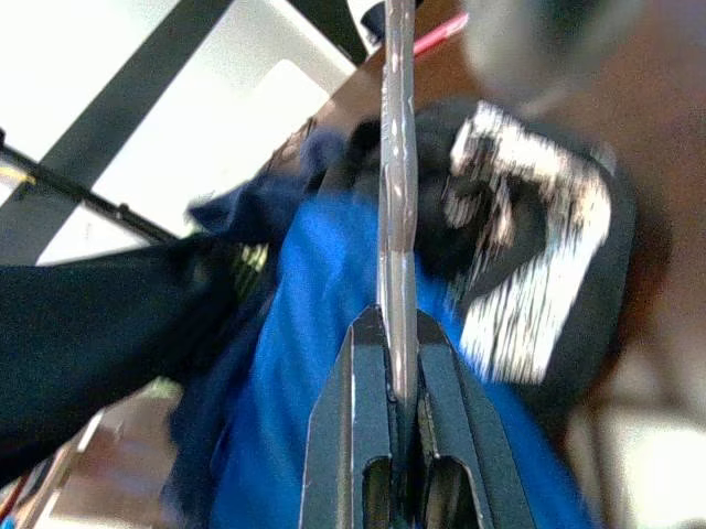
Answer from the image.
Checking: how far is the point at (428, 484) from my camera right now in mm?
About 67 millimetres.
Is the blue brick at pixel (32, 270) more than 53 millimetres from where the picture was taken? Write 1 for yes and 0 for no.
Not in this picture.
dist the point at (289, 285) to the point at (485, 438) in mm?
About 180 millimetres.
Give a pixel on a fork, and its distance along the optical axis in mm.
Can't see any fork.
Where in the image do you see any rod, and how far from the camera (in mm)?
(397, 165), 84 millimetres
